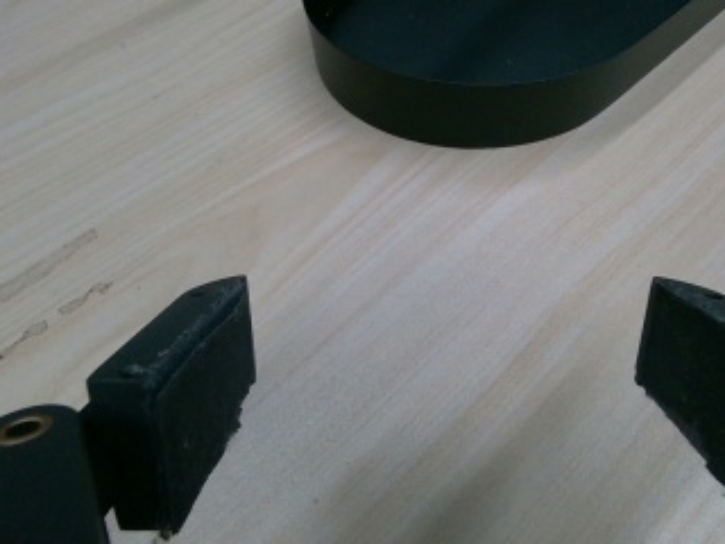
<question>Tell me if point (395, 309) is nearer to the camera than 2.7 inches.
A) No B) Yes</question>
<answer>A</answer>
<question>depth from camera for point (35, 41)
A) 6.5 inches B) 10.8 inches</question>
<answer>B</answer>
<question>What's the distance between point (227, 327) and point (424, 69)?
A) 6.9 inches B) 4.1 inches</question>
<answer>A</answer>
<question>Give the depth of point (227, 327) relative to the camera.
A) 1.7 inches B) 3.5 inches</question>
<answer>B</answer>
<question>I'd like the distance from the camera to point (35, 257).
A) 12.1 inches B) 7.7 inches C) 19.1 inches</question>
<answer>B</answer>
